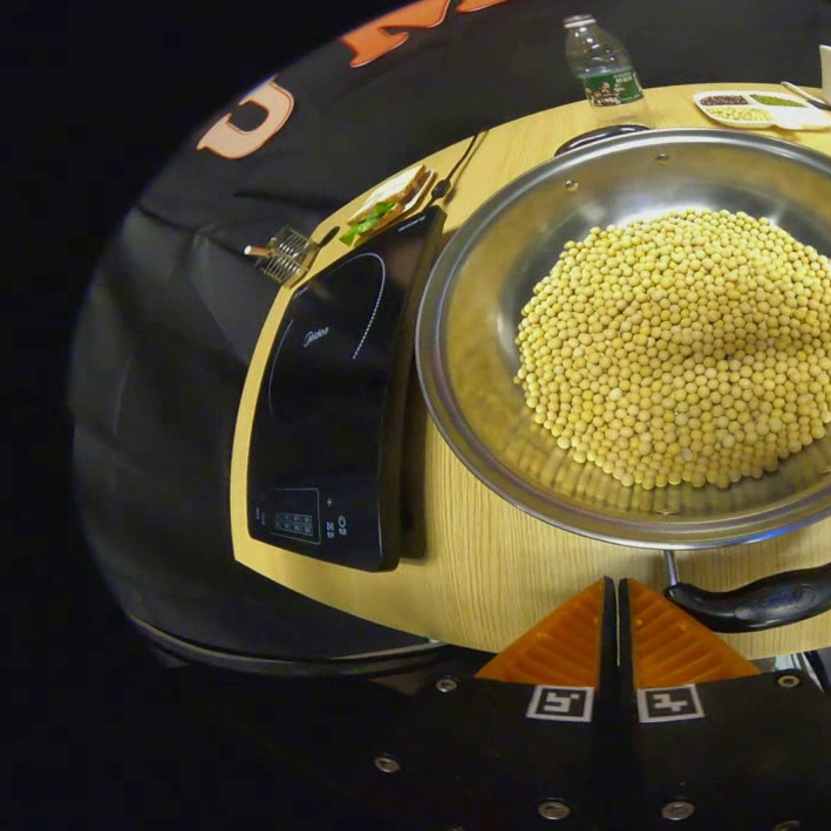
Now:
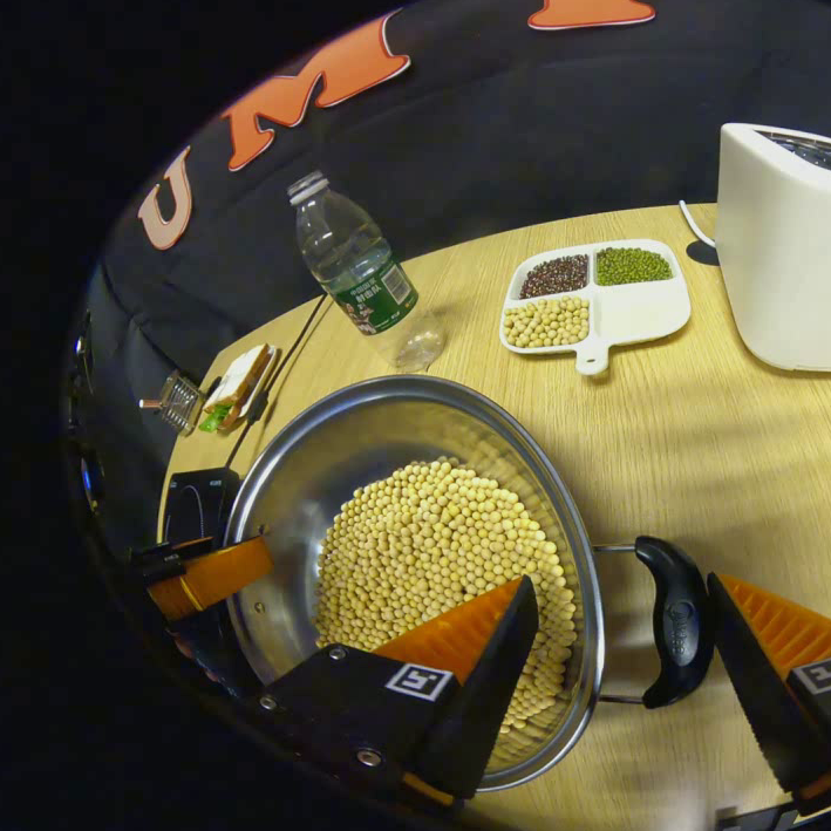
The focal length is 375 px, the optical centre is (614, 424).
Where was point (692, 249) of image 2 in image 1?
[809, 101]
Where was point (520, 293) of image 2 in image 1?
[707, 104]
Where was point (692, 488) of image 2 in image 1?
out of view
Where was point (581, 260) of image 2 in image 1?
[738, 97]
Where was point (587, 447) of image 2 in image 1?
hidden
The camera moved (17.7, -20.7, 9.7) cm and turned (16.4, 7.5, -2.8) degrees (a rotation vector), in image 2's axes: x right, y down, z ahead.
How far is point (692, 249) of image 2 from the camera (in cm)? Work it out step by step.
Same point in image 1: (809, 101)
Lens distortion: too large to triangulate
Depth: about 34.8 cm
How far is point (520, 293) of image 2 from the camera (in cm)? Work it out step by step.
Same point in image 1: (707, 104)
Lens distortion: too large to triangulate
Depth: about 33.1 cm
